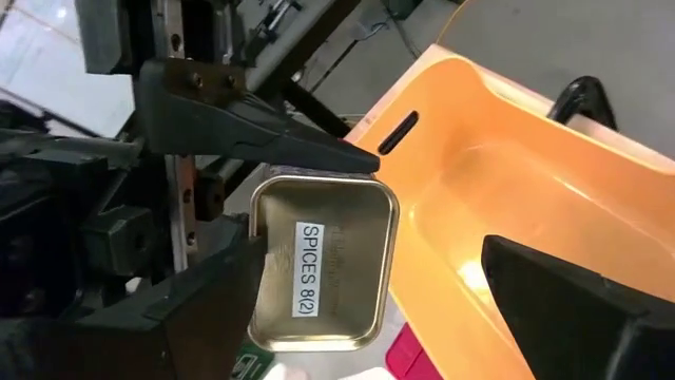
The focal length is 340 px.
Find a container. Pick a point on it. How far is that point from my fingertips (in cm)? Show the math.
Where the fingertips would meet: pixel (376, 248), depth: about 10.9 cm
Container: pixel (324, 214), depth: about 11.1 cm
Forward = object depth - fingertip depth = 11.1 - 10.9 = 0.2 cm
Right of the fingertips: about -1.7 cm
Down from the fingertips: about -1.1 cm
Straight-line distance = sqrt(forward^2 + right^2 + down^2) = sqrt(0.2^2 + (-1.7)^2 + (-1.1)^2) = 2.0 cm
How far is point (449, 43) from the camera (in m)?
1.794
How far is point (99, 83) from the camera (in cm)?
240.1
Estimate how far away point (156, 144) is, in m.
0.119
